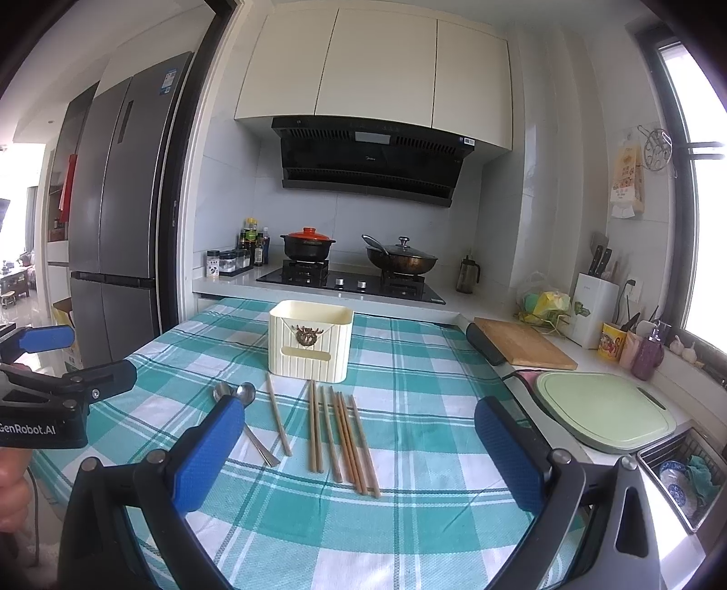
How do the wooden board at (523,347) and the cream utensil holder at (311,345) compare, which is closer to the camera?
cream utensil holder

Looking at this photo, what's the depth of the spot at pixel (503,171)? Use metres. Leave out the unit.
1.07

Check: the spot at pixel (394,277) nearer than 3 m to camera?
yes

What is the distance between the camera and the spot at pixel (552,342)? Use metres. Leave out the unit.
0.75

From the camera, how far is the spot at pixel (361,500)? Use metres. Leave out the unit.
0.28

Compare the depth of the spot at pixel (152,292) and the spot at pixel (414,224). Which is farther?
spot at pixel (414,224)

Based on this photo, what's the distance between the wooden board at (523,347) and the cream utensil holder at (311,345)? Use metres. Leave out the unit.
0.52

